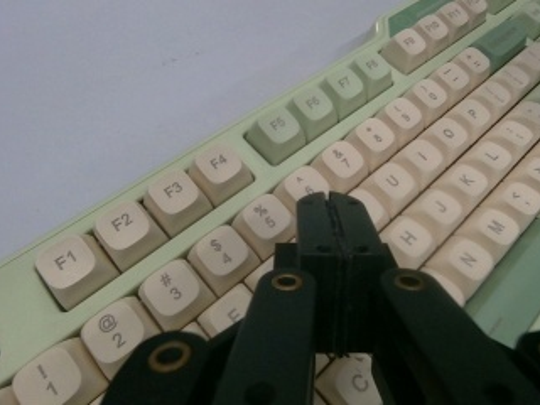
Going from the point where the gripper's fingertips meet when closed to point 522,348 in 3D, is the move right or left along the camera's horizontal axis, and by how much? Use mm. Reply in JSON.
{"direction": "right", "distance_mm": 24}

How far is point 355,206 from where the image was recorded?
9.1 centimetres

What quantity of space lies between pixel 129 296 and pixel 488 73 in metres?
0.19

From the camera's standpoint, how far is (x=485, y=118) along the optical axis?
15.7cm

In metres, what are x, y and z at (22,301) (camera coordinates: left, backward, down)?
(0.076, -0.116, 0.030)

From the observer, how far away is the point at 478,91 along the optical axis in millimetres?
166

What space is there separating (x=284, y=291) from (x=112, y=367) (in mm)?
64

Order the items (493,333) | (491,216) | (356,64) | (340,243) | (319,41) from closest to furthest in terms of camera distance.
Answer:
(340,243)
(493,333)
(491,216)
(356,64)
(319,41)

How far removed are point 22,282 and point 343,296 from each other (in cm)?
10.2

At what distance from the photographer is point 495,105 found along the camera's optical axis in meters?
0.16

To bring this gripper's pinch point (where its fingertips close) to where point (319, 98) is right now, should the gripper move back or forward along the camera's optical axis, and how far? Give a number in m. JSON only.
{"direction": "forward", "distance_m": 0.038}

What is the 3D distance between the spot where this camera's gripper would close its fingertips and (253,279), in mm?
27

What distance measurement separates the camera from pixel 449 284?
11.8 centimetres

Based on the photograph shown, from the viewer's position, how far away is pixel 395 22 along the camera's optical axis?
0.638 feet

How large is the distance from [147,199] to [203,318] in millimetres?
44

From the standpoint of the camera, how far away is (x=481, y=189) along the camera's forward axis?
0.14m

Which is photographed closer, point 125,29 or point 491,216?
point 491,216

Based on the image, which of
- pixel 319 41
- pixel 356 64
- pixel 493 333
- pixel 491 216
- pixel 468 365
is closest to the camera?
pixel 468 365

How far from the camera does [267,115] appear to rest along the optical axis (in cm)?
14.4

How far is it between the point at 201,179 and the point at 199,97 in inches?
3.62

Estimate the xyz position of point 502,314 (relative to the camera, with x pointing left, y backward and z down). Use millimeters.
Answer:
(-74, -113, 36)

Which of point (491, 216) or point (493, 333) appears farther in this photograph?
point (491, 216)

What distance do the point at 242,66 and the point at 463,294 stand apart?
0.17 meters

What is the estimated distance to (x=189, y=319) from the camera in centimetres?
11.3

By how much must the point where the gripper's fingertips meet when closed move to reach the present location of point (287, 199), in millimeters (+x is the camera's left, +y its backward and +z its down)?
(9, -17, -8)

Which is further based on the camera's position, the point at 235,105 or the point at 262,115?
the point at 235,105

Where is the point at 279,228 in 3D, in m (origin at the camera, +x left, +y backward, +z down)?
(-0.003, -0.124, 0.009)
